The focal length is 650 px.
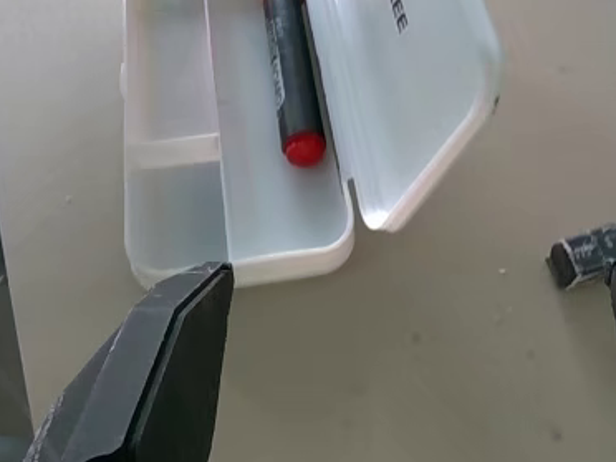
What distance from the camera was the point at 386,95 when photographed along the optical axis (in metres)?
0.252

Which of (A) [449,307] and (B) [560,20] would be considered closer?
(A) [449,307]

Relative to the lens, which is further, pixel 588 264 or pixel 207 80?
pixel 207 80

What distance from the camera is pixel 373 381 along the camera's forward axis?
0.234m

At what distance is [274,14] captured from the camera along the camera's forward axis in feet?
1.009

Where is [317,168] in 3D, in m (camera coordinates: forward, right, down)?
(0.276, 0.004, -0.026)

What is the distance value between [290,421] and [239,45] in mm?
180

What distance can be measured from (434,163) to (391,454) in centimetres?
10.0

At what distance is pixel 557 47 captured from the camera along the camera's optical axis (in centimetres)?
31.2

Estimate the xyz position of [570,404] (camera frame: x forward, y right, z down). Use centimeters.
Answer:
(22.4, 9.4, 6.3)

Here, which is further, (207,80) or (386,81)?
(207,80)

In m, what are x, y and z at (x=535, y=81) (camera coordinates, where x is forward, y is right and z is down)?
(0.302, 0.108, -0.071)

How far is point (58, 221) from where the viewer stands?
274mm

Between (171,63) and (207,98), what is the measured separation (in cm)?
3.0

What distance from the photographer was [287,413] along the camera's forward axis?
0.229m

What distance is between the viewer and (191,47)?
321mm

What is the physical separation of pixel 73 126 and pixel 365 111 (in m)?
0.131

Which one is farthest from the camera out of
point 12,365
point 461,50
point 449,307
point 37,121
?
point 12,365

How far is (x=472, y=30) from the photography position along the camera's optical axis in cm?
19.8

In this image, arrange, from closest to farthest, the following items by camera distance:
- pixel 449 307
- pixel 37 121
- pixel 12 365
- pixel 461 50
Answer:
pixel 461 50, pixel 449 307, pixel 37 121, pixel 12 365

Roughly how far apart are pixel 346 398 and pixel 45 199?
0.493ft

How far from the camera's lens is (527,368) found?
0.233 meters

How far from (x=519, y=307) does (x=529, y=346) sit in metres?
0.017
